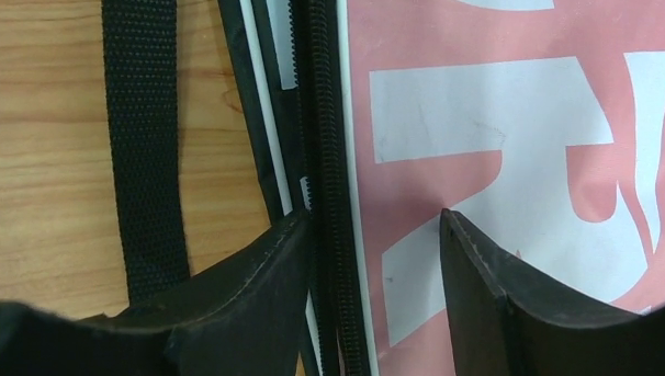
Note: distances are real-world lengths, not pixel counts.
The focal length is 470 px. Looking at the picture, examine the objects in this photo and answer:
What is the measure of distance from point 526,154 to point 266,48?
0.098 m

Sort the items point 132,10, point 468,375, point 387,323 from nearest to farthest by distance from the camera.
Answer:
point 468,375, point 132,10, point 387,323

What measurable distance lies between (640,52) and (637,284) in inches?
3.85

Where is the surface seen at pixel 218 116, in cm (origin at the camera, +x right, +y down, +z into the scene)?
(-3.5, -2.3, 15.2)

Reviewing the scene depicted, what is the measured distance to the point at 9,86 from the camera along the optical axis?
0.132 meters

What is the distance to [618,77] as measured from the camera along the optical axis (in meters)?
0.166

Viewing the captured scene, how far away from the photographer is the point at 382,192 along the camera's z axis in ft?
0.500

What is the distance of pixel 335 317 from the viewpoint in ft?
0.524

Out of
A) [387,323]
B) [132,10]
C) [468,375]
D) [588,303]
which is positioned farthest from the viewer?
[387,323]

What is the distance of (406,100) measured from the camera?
14.9cm

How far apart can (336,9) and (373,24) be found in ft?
0.043

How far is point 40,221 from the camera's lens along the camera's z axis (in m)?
0.140

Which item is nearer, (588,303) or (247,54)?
(588,303)

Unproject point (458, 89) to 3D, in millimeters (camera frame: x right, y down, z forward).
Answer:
(42, -33, 153)

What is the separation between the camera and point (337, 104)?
0.142 m

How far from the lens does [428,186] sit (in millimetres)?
157

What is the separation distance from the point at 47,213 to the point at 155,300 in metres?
0.076

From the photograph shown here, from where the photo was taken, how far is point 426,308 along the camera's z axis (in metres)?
0.167

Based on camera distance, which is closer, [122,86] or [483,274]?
[483,274]

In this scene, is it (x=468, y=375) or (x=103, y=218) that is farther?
(x=103, y=218)

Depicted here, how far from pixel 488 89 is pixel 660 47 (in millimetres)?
77

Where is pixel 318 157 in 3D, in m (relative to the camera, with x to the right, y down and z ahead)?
(-0.004, -0.010, 0.145)
